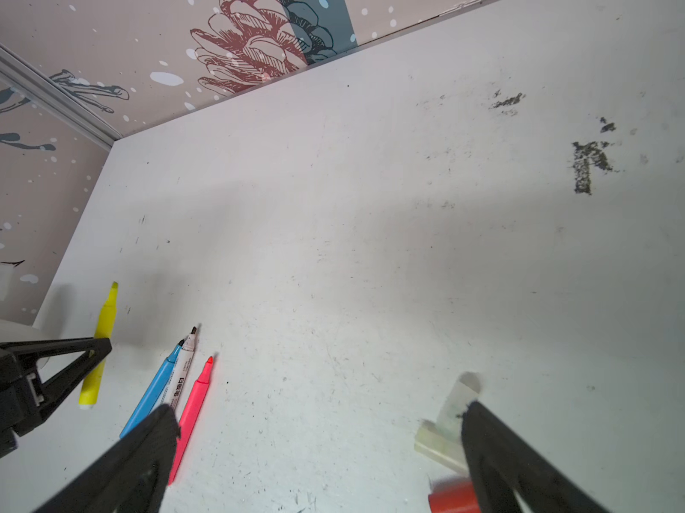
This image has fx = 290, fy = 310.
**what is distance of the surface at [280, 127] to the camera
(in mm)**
413 mm

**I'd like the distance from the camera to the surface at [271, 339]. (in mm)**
298 mm

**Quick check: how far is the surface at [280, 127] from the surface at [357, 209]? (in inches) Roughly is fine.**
8 in

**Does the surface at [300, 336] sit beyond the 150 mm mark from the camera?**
yes

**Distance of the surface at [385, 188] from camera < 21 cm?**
no

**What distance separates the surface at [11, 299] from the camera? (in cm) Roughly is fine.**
51 cm

